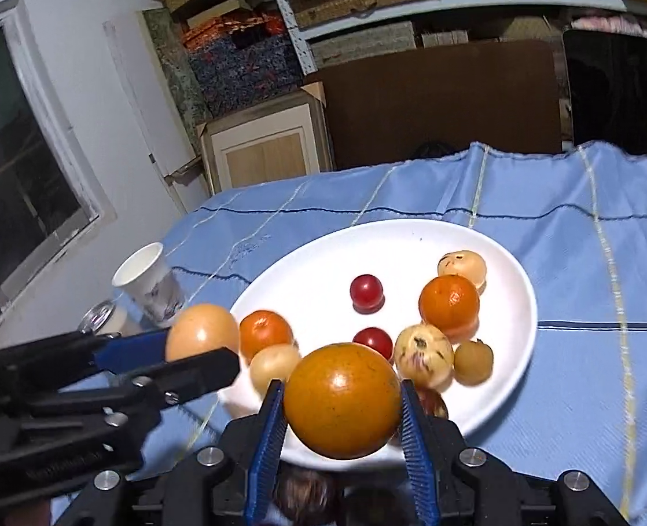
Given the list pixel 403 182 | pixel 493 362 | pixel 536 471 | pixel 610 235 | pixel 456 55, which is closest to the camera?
pixel 536 471

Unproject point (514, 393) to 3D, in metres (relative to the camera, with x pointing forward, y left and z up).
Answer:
(0.204, -0.129, -0.086)

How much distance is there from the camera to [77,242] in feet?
3.849

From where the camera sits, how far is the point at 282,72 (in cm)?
133.4

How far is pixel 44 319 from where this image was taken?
1.059 meters

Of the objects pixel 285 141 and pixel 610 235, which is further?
pixel 285 141

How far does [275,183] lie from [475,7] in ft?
3.174

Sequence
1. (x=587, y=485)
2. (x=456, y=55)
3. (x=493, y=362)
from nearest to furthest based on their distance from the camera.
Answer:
(x=587, y=485)
(x=493, y=362)
(x=456, y=55)

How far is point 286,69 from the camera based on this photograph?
1.319 m

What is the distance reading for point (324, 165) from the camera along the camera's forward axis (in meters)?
1.314

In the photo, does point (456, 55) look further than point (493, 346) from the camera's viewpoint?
Yes

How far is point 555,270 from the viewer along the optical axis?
10.75 inches

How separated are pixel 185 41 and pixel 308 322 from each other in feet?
5.588

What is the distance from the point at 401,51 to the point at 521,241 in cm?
99.9

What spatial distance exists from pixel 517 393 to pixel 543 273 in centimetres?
12.7

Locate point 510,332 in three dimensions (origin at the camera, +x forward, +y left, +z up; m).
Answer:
(0.222, -0.130, -0.047)

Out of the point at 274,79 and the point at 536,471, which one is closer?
the point at 536,471

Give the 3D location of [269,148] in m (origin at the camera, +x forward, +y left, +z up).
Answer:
(1.389, 0.219, 0.469)

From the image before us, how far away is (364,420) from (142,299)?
1.166 ft

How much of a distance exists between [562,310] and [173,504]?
0.290 metres

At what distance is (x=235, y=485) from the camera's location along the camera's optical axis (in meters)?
0.063

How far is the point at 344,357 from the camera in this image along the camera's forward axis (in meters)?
0.102

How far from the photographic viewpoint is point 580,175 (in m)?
0.352
